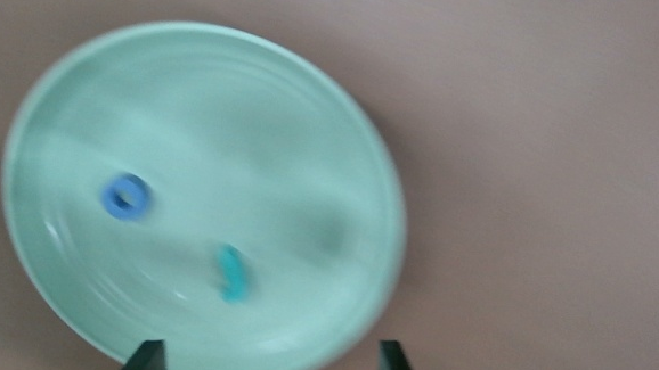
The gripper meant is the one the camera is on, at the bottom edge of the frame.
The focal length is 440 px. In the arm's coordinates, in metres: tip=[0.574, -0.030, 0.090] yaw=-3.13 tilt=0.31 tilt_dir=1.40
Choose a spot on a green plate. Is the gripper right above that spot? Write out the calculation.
Green plate: at (257, 161)
Where the gripper would land: (290, 240)
Offset right in the image ≈ -0.016 m
Offset up in the image ≈ 0.045 m
Image right, in the arm's axes = (cos(yaw), sin(yaw)) = (cos(-3.13), sin(-3.13)) = (-1.000, -0.012)
Image up, in the arm's axes = (-sin(yaw), cos(yaw)) = (0.012, -1.000)
Move = offset right · image right + offset up · image up = -0.016 · (-1.000, -0.012) + 0.045 · (0.012, -1.000) = (0.017, -0.045) m
Target = tip + move = (0.574, -0.030) + (0.017, -0.045) = (0.591, -0.075) m
Length of the move = √(0.017² + (-0.045)²) = 0.048 m
Lined up (within 0.02 m)? 0.048 ≥ 0.02, so no
